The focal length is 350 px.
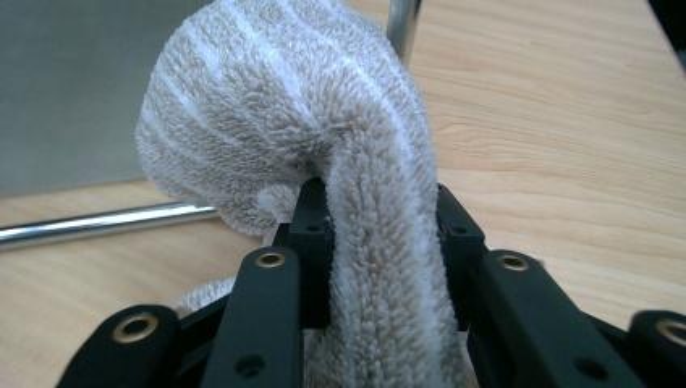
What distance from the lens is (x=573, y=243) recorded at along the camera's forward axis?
0.175 metres

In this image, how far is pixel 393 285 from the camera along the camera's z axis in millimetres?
75

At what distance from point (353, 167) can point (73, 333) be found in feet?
0.431

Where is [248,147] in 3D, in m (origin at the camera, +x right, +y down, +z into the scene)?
(-0.027, -0.013, 0.100)

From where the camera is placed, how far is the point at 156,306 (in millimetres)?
63

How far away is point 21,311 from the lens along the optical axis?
0.450 feet

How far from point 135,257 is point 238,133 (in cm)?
9.6

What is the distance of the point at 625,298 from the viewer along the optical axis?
0.521 ft

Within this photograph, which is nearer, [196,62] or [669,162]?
[196,62]

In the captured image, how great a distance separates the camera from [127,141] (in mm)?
195

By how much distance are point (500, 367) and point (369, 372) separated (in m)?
0.025

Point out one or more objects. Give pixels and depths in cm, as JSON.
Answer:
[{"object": "towel", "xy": [324, 104], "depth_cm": 8.7}, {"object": "rack rod", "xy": [97, 223], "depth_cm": 16.0}]

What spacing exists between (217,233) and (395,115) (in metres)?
0.113

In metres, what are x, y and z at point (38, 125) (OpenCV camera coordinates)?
(-0.173, -0.039, 0.198)

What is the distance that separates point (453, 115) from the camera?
229 millimetres

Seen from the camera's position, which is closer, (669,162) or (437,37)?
(669,162)

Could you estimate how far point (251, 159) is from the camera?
0.341 ft

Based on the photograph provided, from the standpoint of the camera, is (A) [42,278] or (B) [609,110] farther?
(B) [609,110]
